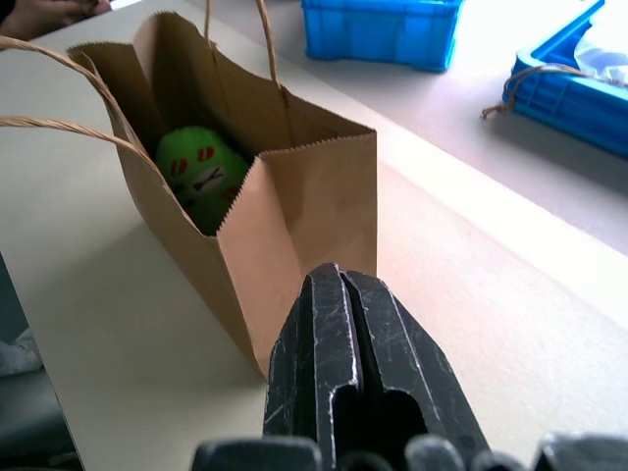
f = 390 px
### How much distance separates the camera from the green plush toy at (201, 172) (centimetres)?
23.7cm

### What's the depth to the spot at pixel (497, 389) (centimetres)?
22.2cm

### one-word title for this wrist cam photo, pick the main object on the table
Bag

### I need to know which is nearer the camera, the spot at pixel (559, 292) or the spot at pixel (138, 231).
The spot at pixel (559, 292)

### How far into the scene is the spot at pixel (343, 219), counting from the camera (centimetres)?
19.4cm

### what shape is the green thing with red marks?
It looks rounded, roughly like a ball.

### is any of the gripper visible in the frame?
Yes, at the bottom

